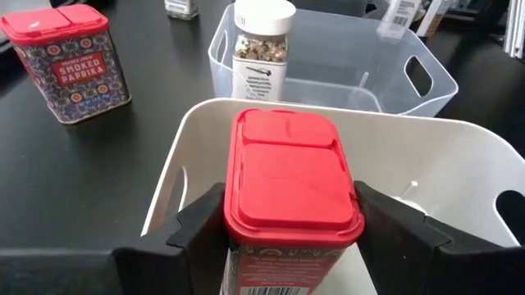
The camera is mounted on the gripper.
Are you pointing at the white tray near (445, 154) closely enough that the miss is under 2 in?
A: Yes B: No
B: No
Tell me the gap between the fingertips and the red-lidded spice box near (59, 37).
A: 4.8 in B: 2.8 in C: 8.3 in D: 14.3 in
C: 8.3 in
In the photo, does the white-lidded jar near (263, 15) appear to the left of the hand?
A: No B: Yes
B: Yes
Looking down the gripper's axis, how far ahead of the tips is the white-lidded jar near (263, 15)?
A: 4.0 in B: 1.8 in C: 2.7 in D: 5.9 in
A: 4.0 in
